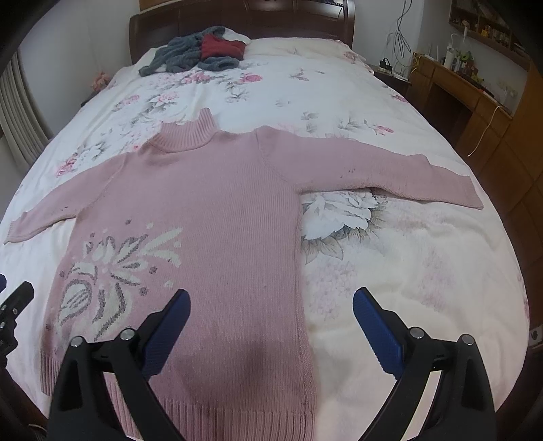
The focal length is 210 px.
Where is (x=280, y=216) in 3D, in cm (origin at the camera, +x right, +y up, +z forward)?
(1.1, 1.9, 28.5)

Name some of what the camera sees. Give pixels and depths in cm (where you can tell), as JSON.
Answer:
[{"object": "wooden desk", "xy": [468, 91]}, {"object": "pink knitted turtleneck sweater", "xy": [203, 210], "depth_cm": 30.2}]

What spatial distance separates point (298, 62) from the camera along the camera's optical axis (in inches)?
29.84

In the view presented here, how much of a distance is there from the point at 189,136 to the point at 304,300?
0.432 m

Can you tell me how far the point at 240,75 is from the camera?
2.135ft

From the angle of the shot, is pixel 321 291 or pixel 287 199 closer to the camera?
pixel 321 291

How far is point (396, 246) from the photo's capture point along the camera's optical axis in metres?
0.254

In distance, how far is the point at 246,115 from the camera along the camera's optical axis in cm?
46.1

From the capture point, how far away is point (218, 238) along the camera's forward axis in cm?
27.2

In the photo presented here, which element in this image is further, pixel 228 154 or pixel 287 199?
pixel 228 154

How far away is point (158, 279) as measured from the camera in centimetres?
23.5

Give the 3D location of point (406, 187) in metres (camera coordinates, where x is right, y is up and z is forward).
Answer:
(0.241, 0.078, 0.312)

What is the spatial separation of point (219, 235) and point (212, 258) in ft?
0.114

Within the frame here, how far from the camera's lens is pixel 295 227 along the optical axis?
273mm

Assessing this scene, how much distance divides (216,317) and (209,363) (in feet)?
0.177

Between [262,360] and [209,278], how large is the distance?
0.373ft

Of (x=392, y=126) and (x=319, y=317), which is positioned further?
(x=392, y=126)

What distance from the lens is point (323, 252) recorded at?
10.09 inches
